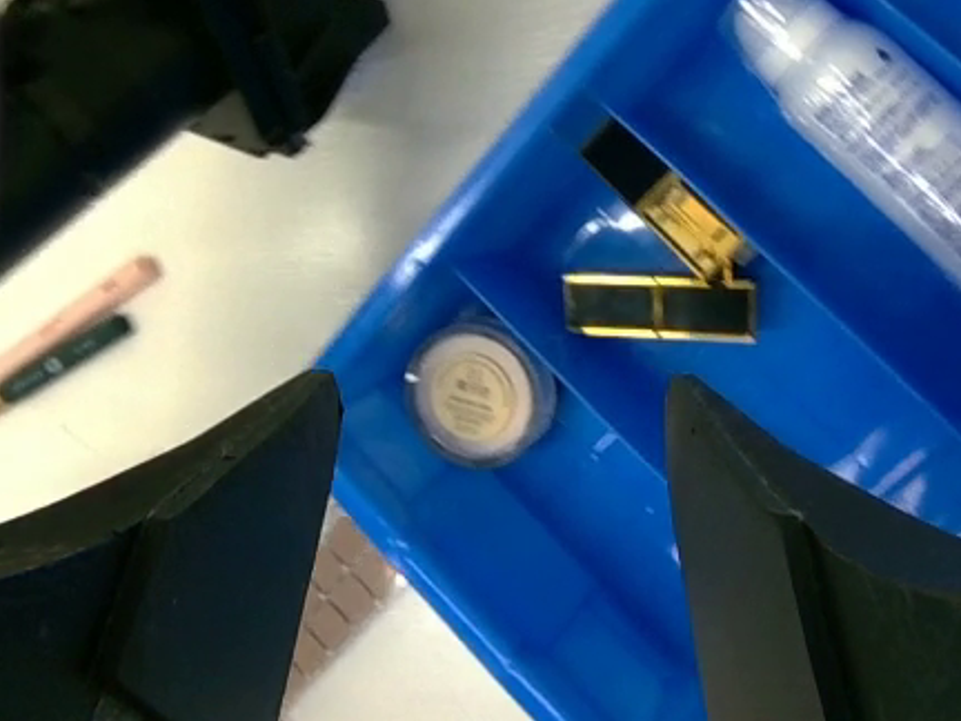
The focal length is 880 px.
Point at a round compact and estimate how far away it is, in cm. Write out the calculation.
Location: (474, 392)
Edge pixels: (432, 340), (525, 448)
Apparent size = √((525 − 432)² + (448 − 340)²) = 143 px
Real size ≈ 5.9 cm
Depth = focal length × real size / apparent size = 880 × 5.9 / 143 = 36.3 cm
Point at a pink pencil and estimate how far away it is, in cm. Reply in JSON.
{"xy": [78, 312], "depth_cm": 45.8}
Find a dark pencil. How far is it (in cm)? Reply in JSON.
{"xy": [34, 370], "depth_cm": 46.8}
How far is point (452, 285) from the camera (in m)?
0.34
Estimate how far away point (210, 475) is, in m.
0.10
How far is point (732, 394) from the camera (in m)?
0.36
